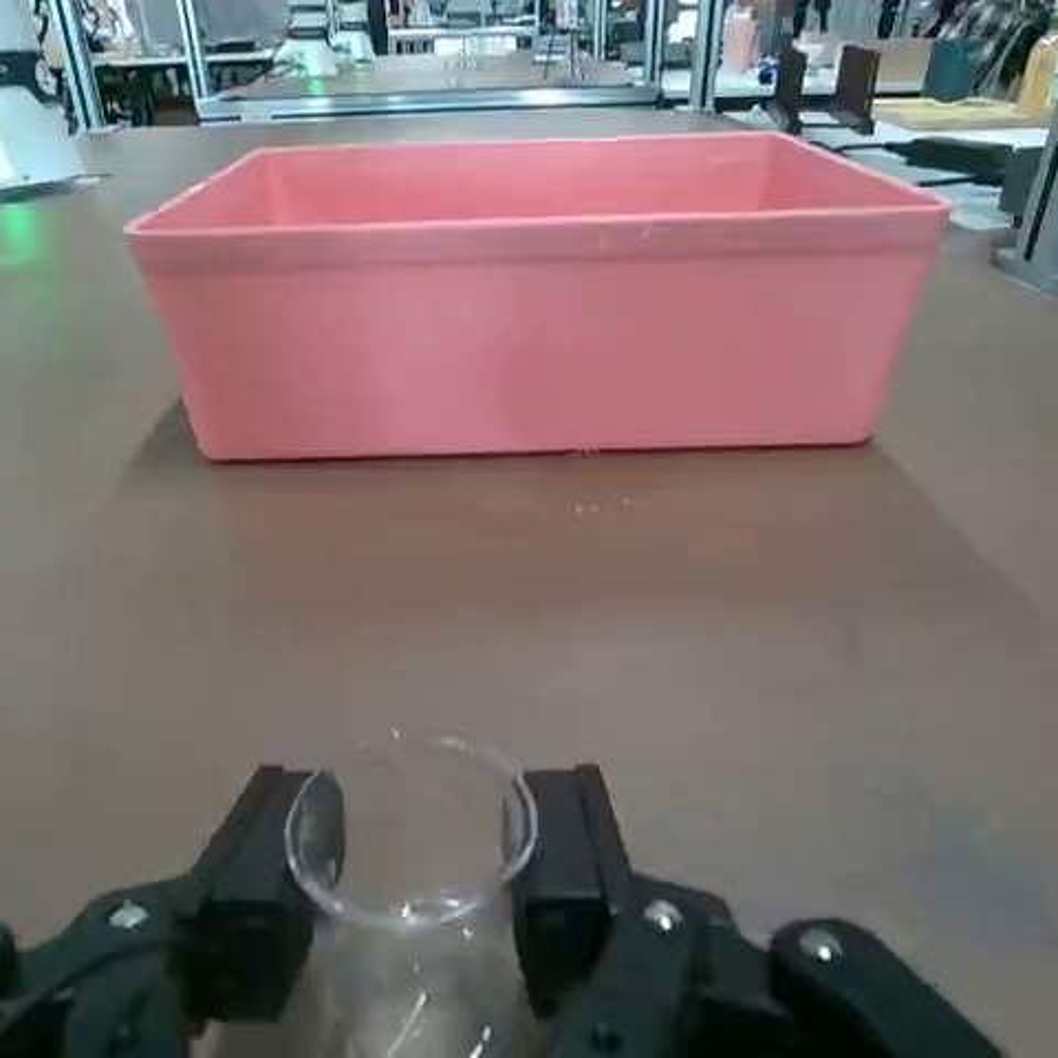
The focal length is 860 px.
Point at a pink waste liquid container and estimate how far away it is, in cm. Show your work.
Position in the image: (532, 329)
Opposite edges: (155, 306), (921, 285)
Apparent span = √((921 - 155)² + (306 - 285)²) = 766 px
Actual span ≈ 30.1 cm
Depth = focal length × actual span / apparent span = 860 × 30.1 / 766 = 33.8 cm
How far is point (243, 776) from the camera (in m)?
0.22
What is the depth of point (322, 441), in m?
0.37
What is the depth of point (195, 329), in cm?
34.0
